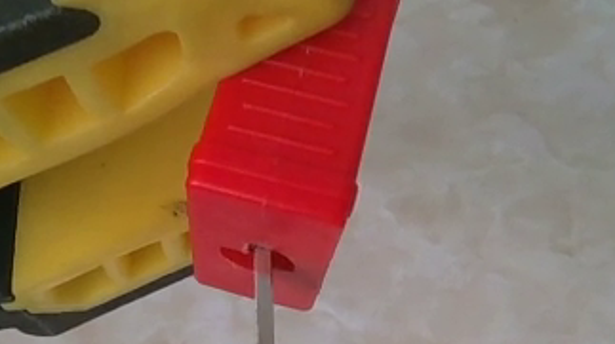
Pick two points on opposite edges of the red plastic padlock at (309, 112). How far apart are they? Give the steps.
True span ≈ 2.0 cm
Edge pixels: (218, 89), (367, 128)
Span in pixels = √((367 − 218)² + (128 − 89)²) = 154 px
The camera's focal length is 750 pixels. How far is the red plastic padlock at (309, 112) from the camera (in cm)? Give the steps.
Distance from the camera = focal length × true span / span in pixels = 750 × 2.0 / 154 = 9.7 cm
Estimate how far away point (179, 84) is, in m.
0.094
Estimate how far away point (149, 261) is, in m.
0.136
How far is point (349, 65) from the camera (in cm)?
9.7
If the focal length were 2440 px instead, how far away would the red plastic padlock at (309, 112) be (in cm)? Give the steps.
Distance from the camera = focal length × true span / span in pixels = 2440 × 2.0 / 154 = 31.7 cm
